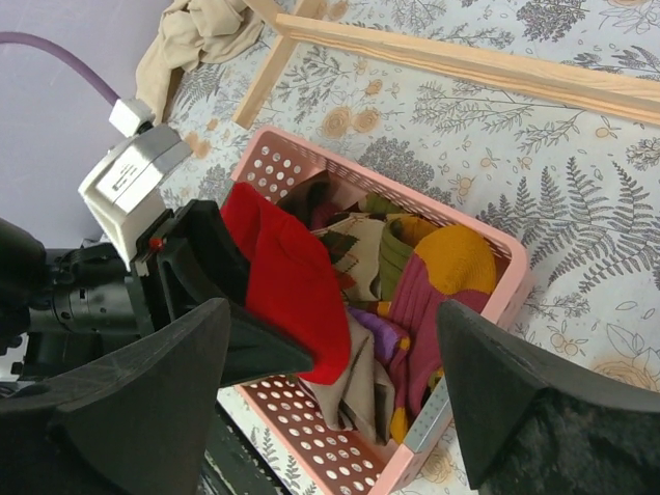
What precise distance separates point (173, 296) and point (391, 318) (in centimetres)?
16.6

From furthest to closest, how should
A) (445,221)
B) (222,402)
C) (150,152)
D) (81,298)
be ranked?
(222,402) → (445,221) → (81,298) → (150,152)

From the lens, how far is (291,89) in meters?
0.564

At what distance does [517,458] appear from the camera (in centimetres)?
8.3

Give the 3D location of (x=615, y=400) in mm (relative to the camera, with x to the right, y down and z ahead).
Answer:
(41, 22, 63)

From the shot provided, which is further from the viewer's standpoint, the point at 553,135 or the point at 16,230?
the point at 553,135

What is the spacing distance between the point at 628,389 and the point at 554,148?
324 mm

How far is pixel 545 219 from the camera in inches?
13.47

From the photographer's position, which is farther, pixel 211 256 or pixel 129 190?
pixel 211 256

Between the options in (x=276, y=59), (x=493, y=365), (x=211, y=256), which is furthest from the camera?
(x=276, y=59)

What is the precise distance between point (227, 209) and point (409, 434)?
0.198 m

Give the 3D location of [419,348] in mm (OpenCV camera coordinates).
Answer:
(66, 74, 327)

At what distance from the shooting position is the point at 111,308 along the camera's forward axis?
252 millimetres

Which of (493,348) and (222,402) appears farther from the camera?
(222,402)

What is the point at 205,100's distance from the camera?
0.679 m

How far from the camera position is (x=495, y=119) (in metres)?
0.389

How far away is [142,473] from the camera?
83 mm

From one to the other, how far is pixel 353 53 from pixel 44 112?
0.493 m

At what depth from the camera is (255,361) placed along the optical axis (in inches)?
11.19

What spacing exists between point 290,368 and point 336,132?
0.296 meters

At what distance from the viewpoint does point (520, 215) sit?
35.5 centimetres

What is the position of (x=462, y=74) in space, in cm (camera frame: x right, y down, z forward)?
(12.0, -15.8, 40.7)

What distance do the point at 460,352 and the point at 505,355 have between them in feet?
0.095
